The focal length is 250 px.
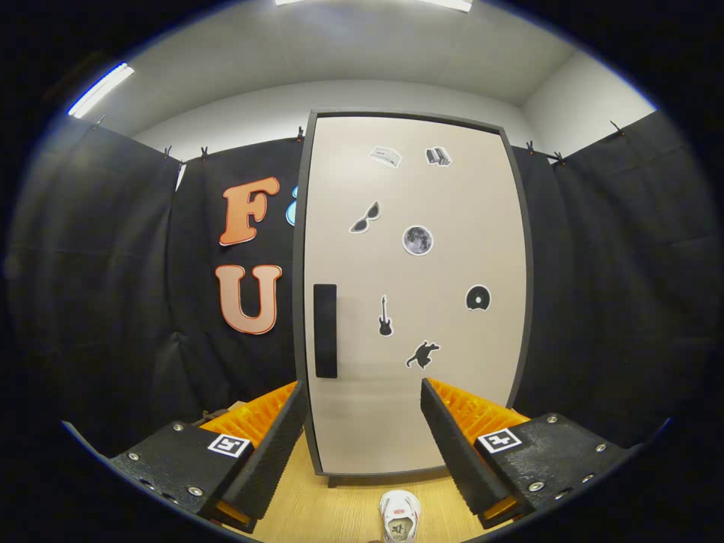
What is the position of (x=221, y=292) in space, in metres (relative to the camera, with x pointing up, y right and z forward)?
(-0.098, -0.592, 0.919)

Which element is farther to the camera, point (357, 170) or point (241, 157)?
point (241, 157)

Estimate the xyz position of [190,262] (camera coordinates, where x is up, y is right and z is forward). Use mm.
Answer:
(54, -778, 928)

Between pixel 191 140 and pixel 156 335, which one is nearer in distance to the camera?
pixel 156 335

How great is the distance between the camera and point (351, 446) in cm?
32.4

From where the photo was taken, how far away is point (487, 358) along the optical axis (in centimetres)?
33.2

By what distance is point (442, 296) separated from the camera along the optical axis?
334 mm

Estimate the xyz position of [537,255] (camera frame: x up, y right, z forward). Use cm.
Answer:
(9.1, 77.0, 88.9)

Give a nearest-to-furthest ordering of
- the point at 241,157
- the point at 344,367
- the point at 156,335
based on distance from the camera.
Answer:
the point at 344,367, the point at 156,335, the point at 241,157

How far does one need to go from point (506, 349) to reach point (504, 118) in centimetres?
165.0

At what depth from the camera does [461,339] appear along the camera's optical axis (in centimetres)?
33.2

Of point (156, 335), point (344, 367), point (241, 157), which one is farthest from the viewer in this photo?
point (241, 157)

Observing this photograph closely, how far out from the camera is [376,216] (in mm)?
338

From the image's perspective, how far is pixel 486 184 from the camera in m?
0.346

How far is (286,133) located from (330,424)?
1.370 metres

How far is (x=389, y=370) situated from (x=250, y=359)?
80.1 centimetres

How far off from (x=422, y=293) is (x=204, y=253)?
99.7 cm

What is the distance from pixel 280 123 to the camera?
1074 mm

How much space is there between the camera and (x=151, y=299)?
0.822 m

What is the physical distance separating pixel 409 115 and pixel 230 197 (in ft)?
3.003

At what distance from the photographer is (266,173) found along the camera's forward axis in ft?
3.189

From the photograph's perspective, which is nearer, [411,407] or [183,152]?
[411,407]

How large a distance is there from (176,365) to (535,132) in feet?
8.251
